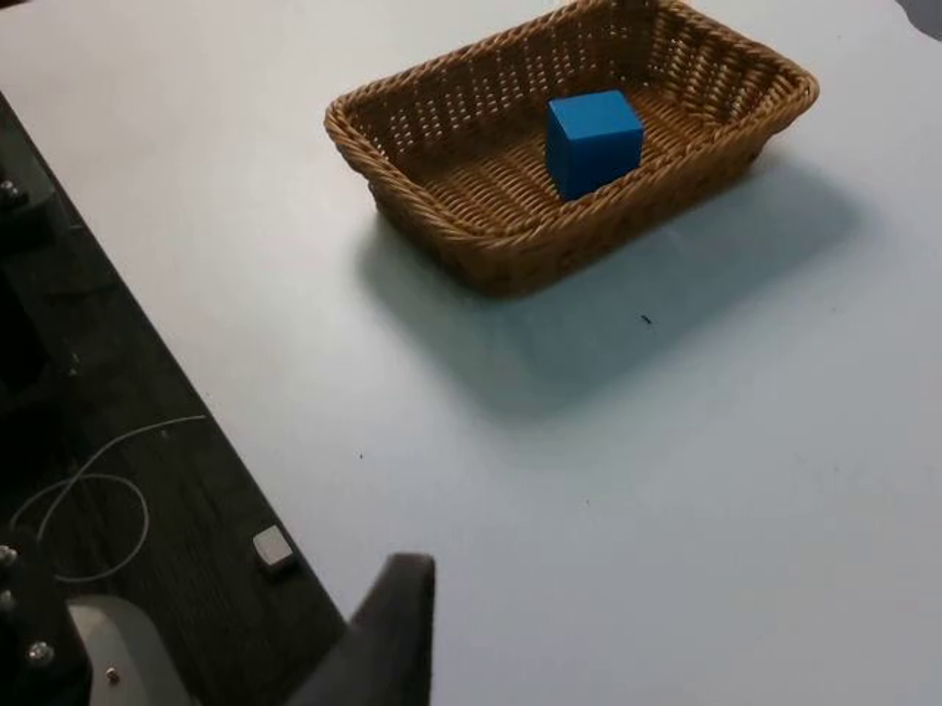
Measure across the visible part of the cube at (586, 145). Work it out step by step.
Physical span ≈ 6.5 cm
Edges: (546, 152), (642, 137)
Apparent span = sqrt((642 - 546)^2 + (152 - 137)^2) = 97 px
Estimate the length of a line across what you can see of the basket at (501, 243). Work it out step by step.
Physical span ≈ 29.0 cm
Edges: (384, 217), (767, 47)
Apparent span = sqrt((767 - 384)^2 + (217 - 47)^2) = 419 px
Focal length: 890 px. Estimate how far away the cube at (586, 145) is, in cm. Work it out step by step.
Distance = focal length * physical span / apparent span = 890 * 6.5 / 97 = 59.6 cm
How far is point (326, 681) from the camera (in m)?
0.084
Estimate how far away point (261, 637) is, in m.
1.229
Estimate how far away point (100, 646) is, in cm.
66.7
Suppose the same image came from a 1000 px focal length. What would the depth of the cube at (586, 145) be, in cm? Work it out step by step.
Distance = focal length * physical span / apparent span = 1000 * 6.5 / 97 = 67.0 cm
